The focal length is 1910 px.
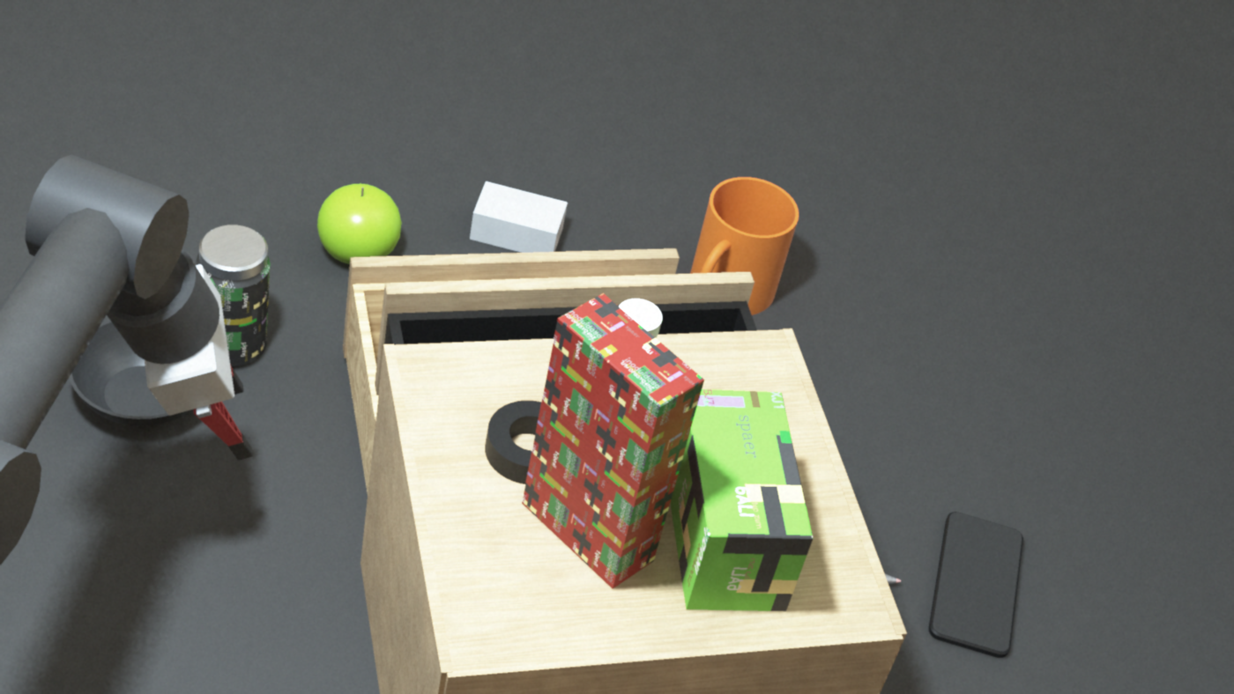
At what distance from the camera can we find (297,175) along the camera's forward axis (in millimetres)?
1887

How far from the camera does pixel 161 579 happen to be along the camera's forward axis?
5.004ft

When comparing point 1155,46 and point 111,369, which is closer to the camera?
point 111,369

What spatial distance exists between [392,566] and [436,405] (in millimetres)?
128

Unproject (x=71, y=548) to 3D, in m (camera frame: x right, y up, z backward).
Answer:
(-0.436, -0.161, -1.532)

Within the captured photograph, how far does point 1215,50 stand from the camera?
231.0cm

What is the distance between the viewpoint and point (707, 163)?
2003 millimetres

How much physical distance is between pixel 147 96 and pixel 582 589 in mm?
910

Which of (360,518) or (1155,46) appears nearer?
(360,518)

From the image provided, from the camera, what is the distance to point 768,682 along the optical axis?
1280 millimetres

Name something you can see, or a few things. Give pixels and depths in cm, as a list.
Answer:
- block [517,219]: 183.9 cm
- box [739,505]: 122.9 cm

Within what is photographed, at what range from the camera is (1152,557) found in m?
1.714

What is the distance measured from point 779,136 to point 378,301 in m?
0.580

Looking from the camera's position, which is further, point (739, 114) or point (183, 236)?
point (739, 114)

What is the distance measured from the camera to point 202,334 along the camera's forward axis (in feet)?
4.455

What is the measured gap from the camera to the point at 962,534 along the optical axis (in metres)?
1.685

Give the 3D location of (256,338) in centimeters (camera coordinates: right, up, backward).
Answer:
(-31.6, 0.7, -168.0)

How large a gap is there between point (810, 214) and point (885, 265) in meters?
0.098
